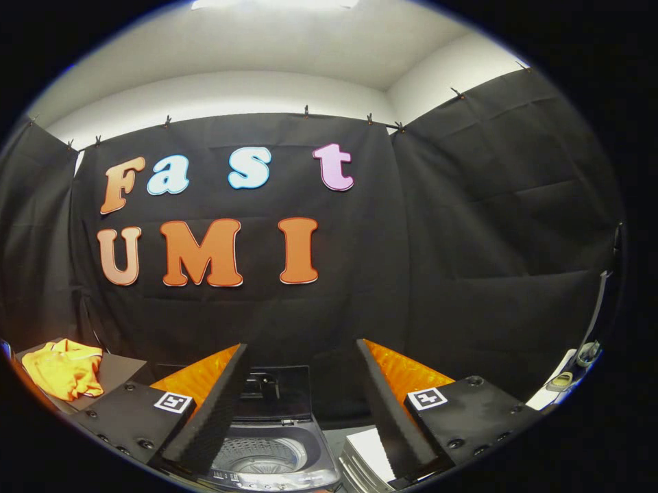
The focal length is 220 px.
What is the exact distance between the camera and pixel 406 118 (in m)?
1.36

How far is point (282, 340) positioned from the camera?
920 mm

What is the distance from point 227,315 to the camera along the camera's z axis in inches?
33.99

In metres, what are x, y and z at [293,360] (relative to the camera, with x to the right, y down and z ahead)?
(-0.159, 0.634, 0.926)

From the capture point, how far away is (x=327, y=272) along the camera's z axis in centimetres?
100.4

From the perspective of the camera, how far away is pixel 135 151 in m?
0.76

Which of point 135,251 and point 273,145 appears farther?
point 273,145

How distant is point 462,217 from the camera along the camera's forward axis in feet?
2.87

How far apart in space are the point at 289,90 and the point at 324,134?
573 mm

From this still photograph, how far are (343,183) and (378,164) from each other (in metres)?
0.28

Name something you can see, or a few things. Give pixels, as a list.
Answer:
- small grey top-loading washing machine [269,459]
- square black-and-white marker tag [173,402]
- crumpled orange garment [65,370]
- dark flat board [115,370]

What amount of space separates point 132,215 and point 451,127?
66.06 inches

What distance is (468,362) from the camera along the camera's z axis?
0.74 metres

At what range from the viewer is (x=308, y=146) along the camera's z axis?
104.9 centimetres

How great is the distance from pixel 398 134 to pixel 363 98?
57.3 centimetres

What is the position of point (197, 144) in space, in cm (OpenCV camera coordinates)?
(-66.8, -62.3, 88.3)

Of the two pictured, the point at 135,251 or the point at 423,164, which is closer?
the point at 135,251

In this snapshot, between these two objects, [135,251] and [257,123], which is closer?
[135,251]
